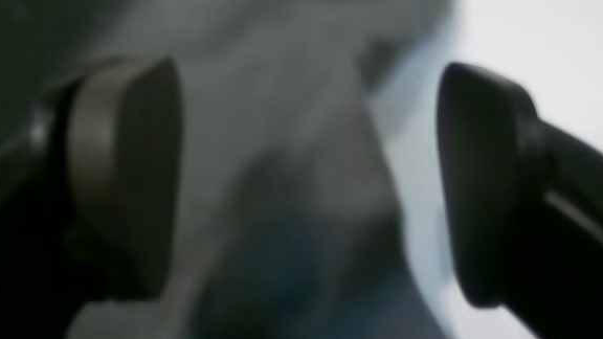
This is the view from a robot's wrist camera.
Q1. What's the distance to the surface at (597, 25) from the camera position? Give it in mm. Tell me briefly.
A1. From the viewpoint of this photo, the surface at (597, 25) is 162mm away.

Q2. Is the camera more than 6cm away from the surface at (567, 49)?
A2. Yep

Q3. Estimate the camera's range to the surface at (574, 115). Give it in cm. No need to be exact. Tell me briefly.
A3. Looking through the camera, the surface at (574, 115) is about 15cm away.

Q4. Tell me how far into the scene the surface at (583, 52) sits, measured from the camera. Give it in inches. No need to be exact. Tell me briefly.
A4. Along the camera's viewing axis, the surface at (583, 52) is 6in out.

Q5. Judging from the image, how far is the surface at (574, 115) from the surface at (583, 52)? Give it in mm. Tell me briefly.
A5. The Euclidean distance from the surface at (574, 115) to the surface at (583, 52) measures 20mm.

